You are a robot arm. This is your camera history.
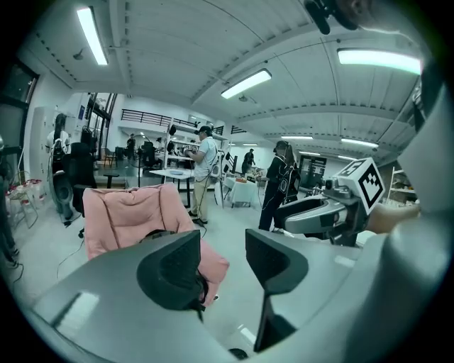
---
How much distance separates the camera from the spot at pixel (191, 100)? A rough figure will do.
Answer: ~2.9 m
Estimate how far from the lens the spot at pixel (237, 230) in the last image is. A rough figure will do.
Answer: ~1.8 m
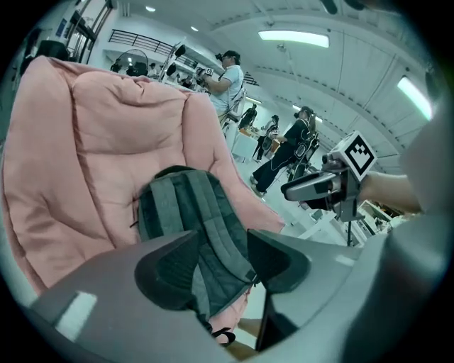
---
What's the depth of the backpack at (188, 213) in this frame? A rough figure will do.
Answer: ~0.3 m
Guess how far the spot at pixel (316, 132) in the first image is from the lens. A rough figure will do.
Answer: ~3.2 m
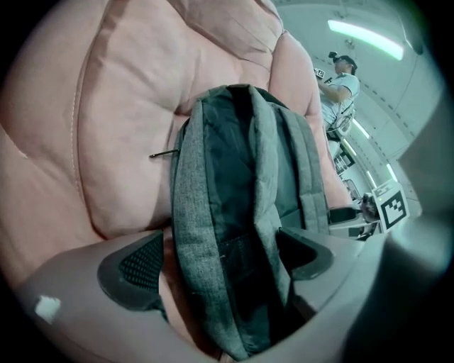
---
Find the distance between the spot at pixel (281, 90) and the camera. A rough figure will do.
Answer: ~0.2 m
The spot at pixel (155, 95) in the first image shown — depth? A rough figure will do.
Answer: ~2.3 m
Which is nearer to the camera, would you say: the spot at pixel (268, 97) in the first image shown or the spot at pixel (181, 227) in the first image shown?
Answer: the spot at pixel (181, 227) in the first image shown
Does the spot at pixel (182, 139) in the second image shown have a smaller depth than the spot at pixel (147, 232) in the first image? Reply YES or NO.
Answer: YES
